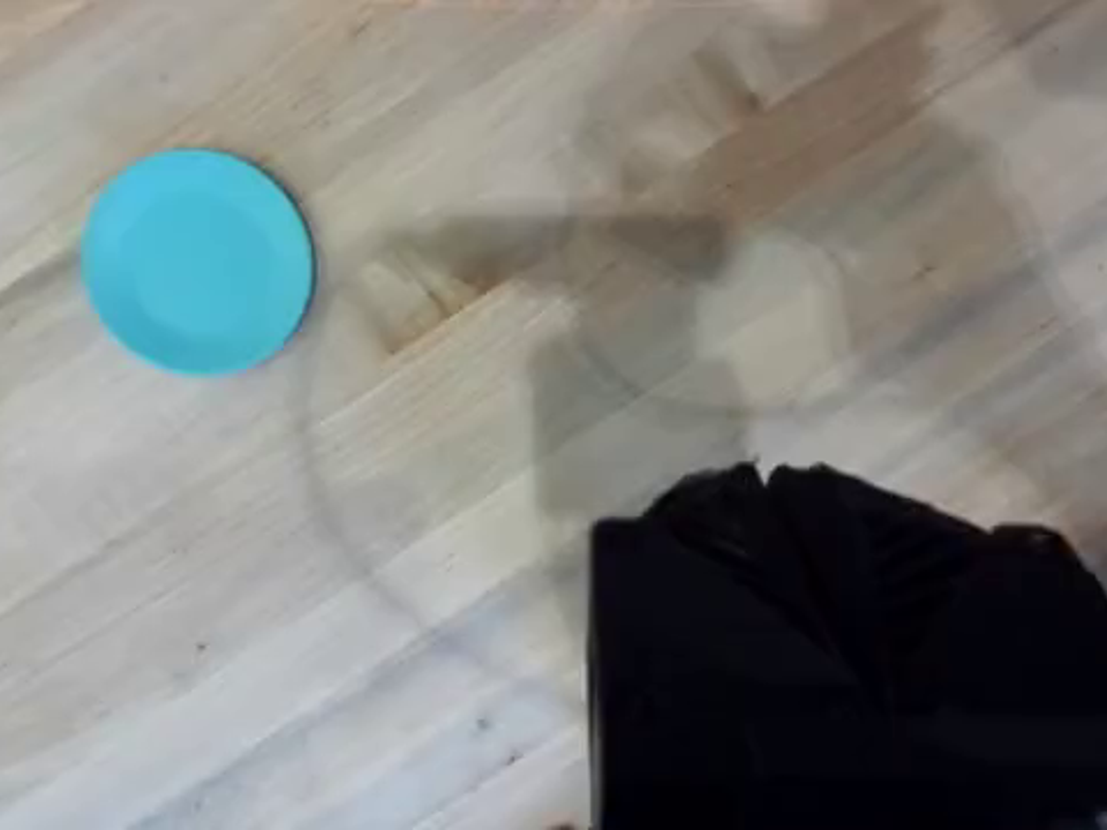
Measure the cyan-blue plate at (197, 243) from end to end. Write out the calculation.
Actual size: about 11.6 cm
Edges: (84, 262), (312, 262)
Apparent size = 312 - 84 = 228 px
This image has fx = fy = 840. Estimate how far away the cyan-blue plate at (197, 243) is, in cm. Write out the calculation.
Depth = focal length * actual size / apparent size = 840 * 11.6 / 228 = 42.7 cm
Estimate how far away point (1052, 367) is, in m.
0.47
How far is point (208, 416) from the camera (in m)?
0.45
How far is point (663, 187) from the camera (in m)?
0.45
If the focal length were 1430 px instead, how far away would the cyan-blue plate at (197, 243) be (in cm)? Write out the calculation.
Depth = focal length * actual size / apparent size = 1430 * 11.6 / 228 = 72.8 cm
